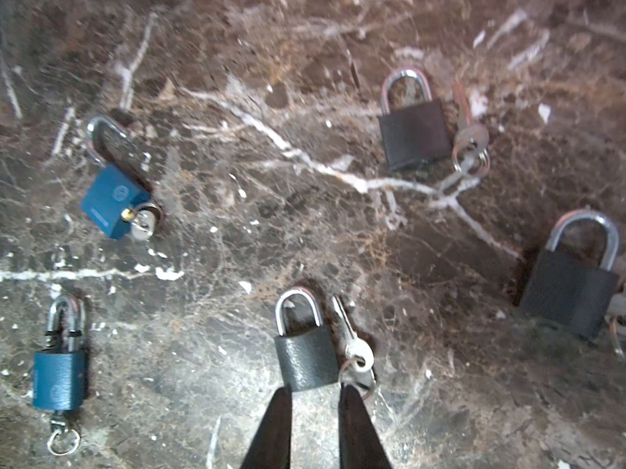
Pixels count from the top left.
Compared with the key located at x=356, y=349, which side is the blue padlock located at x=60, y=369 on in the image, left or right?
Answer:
Left
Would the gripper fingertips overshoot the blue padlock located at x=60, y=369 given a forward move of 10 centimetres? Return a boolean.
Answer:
True
